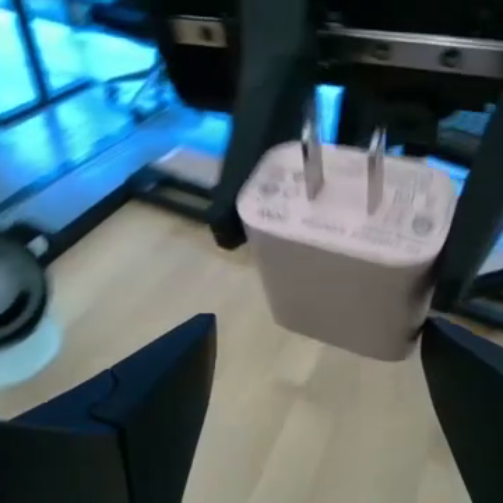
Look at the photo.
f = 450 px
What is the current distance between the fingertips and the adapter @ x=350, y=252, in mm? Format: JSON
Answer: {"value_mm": 30}
